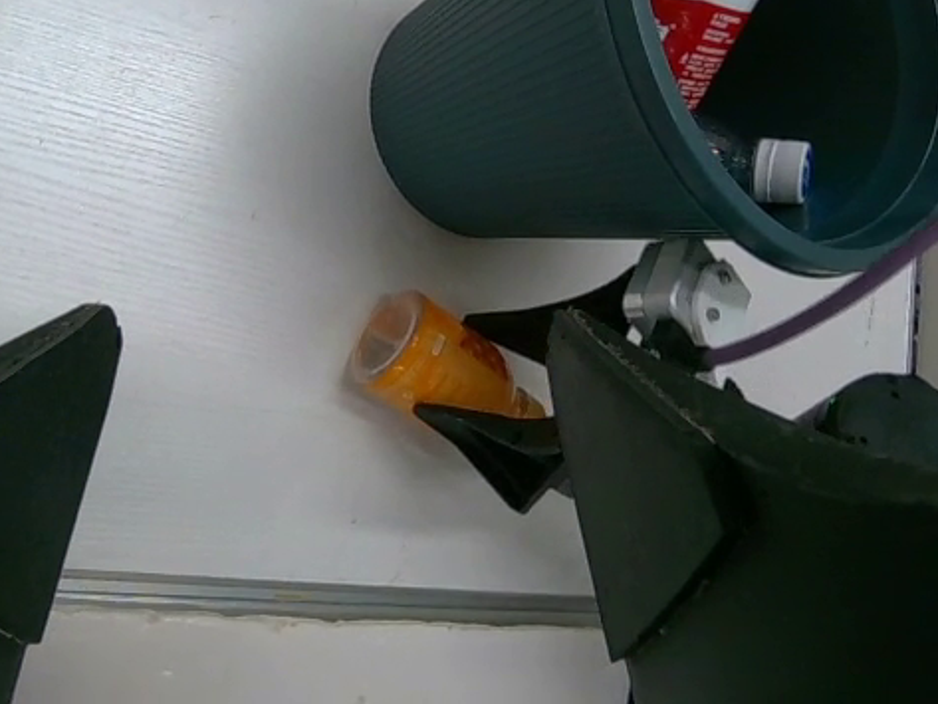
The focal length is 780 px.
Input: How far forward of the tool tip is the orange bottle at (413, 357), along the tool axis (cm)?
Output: About 13.7 cm along the axis.
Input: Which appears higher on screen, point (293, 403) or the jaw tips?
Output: The jaw tips are higher in the picture.
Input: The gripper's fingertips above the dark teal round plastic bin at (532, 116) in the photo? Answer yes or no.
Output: No.
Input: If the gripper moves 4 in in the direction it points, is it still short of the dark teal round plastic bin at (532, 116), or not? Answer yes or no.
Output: Yes.
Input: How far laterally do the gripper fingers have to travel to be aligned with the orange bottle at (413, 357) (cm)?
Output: From here, 3.6 cm to the right.
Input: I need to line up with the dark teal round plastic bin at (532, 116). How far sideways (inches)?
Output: Something like 3.2 in to the right.
